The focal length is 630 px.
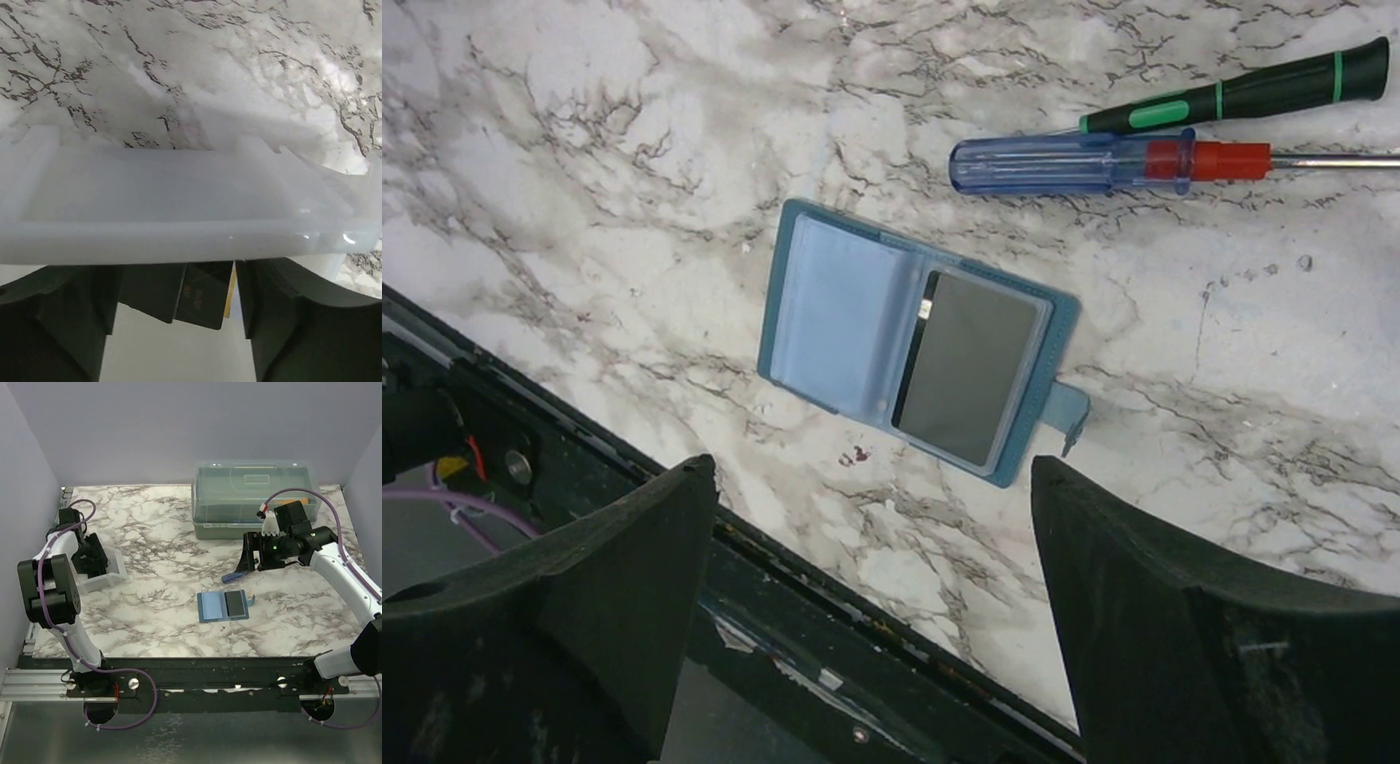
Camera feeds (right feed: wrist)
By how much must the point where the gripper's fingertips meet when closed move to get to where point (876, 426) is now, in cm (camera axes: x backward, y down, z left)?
(-18.9, 0.2, 0.5)

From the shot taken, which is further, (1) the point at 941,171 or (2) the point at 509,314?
(2) the point at 509,314

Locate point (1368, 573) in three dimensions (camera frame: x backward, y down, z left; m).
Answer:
(-0.260, 0.079, -0.200)

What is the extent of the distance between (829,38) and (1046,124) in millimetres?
112

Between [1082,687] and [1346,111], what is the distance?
224mm

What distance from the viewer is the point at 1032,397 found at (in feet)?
0.964

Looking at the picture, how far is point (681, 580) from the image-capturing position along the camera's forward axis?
123 millimetres

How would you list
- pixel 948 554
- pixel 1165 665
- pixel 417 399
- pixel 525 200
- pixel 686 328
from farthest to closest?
pixel 417 399 > pixel 525 200 > pixel 686 328 > pixel 948 554 > pixel 1165 665

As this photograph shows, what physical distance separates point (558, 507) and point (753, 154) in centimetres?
35.0

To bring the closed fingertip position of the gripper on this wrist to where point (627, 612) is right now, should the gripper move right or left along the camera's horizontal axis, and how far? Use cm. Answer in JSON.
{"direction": "left", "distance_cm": 3.7}

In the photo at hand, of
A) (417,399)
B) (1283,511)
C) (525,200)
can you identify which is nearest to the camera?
(1283,511)

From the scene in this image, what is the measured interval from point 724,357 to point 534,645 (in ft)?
1.037

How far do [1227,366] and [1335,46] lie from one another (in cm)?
11.9

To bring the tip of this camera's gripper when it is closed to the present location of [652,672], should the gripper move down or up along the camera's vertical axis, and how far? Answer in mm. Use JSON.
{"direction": "down", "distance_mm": 30}

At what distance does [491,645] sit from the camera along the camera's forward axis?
0.066 metres

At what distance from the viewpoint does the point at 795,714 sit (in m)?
0.452

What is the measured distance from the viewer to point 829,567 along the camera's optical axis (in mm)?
396

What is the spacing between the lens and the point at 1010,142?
10.06 inches

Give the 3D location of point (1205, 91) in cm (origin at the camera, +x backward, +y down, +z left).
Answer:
(-22.5, -10.8, -11.3)

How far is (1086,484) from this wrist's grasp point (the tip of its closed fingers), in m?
0.052

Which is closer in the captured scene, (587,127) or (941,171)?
(941,171)

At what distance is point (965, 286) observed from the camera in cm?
28.7

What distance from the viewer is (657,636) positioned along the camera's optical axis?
11.0cm

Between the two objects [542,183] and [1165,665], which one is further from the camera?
[542,183]

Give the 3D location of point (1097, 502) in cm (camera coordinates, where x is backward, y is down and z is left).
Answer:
(-10.7, 2.0, -3.5)

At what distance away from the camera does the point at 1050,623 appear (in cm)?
33.7

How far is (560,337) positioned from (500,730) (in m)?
0.428
